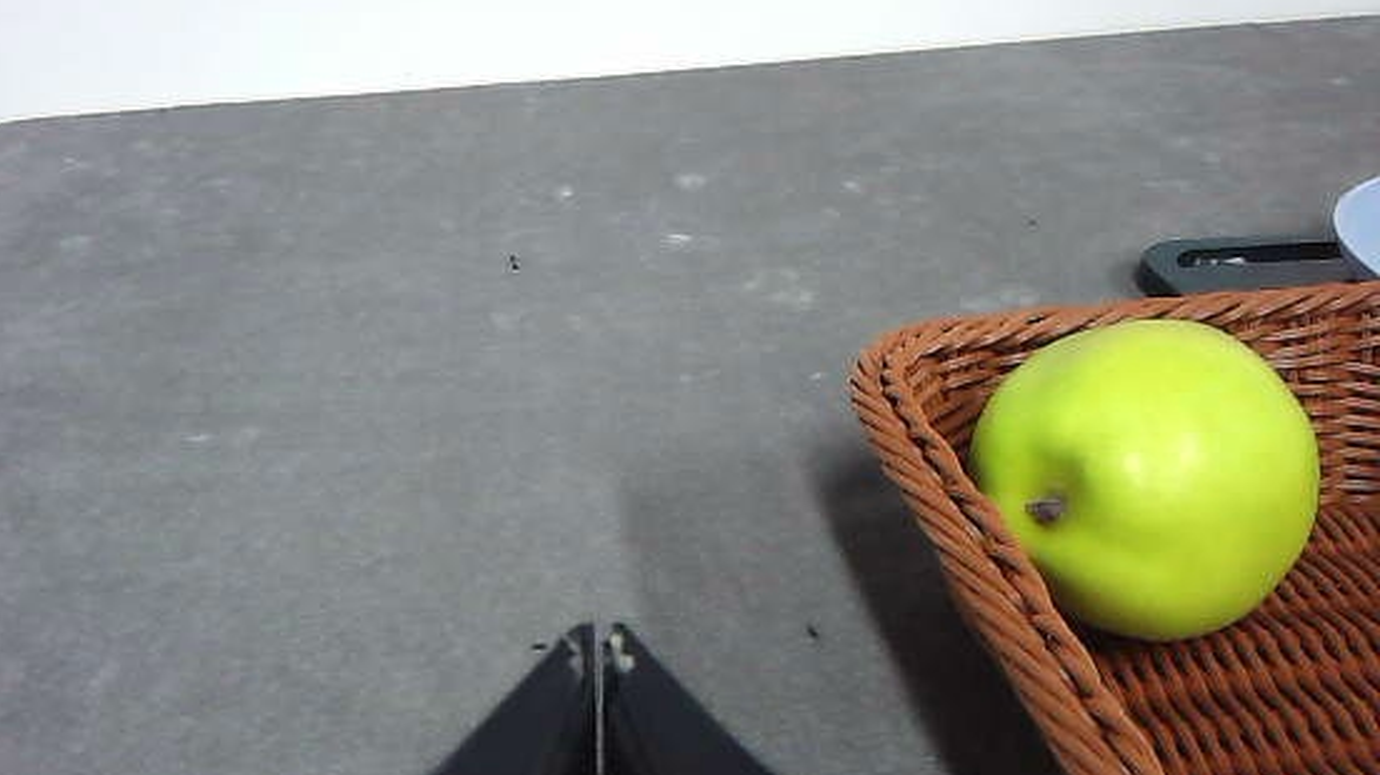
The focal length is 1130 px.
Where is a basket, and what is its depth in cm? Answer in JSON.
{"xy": [1221, 756], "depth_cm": 24.4}
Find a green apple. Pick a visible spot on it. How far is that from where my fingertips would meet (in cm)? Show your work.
Where the fingertips would meet: at (597, 663), depth: about 13.3 cm
Green apple: at (1143, 456), depth: about 23.6 cm
Forward = object depth - fingertip depth = 23.6 - 13.3 = 10.3 cm
Right of the fingertips: about 11.3 cm
Down from the fingertips: about -2.2 cm
Distance = sqrt(forward^2 + right^2 + down^2) = sqrt(10.3^2 + 11.3^2 + (-2.2)^2) = 15.4 cm
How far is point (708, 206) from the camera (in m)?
0.544
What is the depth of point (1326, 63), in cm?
68.3
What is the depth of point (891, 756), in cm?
26.4
